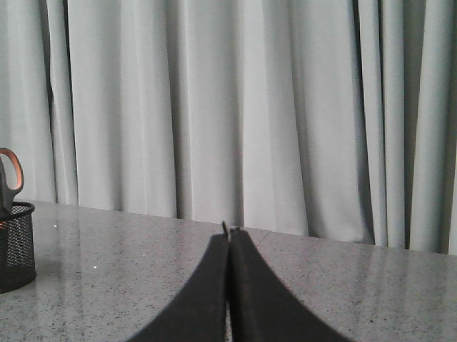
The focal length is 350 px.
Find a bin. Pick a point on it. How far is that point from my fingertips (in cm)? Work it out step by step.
Where the fingertips would meet: at (233, 258), depth ≈ 11.7 cm
Bin: at (16, 246), depth ≈ 44.8 cm
Ahead = object depth - fingertip depth = 44.8 - 11.7 = 33.1 cm
Right of the fingertips ≈ -27.4 cm
Down from the fingertips ≈ 7.3 cm
Distance = √(ahead² + right² + down²) = √(33.1² + (-27.4)² + 7.3²) = 43.6 cm
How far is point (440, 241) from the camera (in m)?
0.62
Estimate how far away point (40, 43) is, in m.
0.86
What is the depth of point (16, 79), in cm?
91.2
